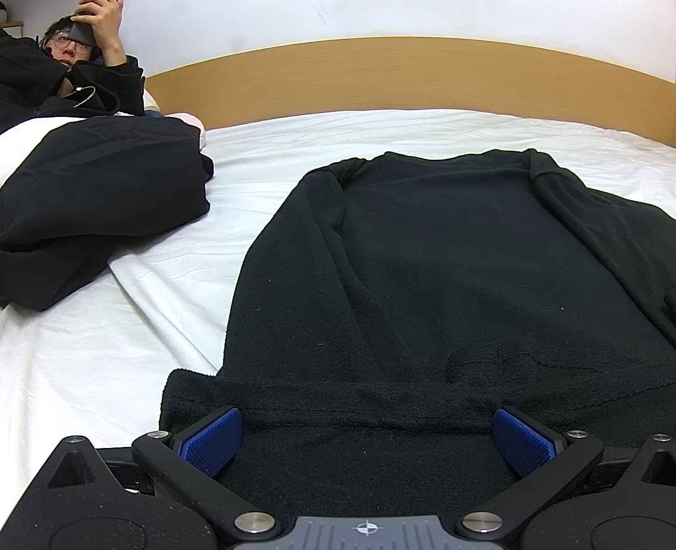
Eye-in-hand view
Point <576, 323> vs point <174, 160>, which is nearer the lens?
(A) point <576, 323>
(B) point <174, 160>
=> (A) point <576, 323>
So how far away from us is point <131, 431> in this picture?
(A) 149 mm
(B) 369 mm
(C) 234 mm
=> (A) 149 mm
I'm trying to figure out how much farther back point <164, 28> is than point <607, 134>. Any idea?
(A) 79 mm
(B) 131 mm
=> (B) 131 mm
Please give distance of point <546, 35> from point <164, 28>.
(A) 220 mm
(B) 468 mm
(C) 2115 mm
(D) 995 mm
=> (D) 995 mm
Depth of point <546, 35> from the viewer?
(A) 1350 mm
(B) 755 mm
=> (B) 755 mm
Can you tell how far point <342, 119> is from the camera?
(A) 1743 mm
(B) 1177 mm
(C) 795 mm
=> (C) 795 mm
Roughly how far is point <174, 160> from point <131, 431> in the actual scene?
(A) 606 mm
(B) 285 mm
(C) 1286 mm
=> (B) 285 mm
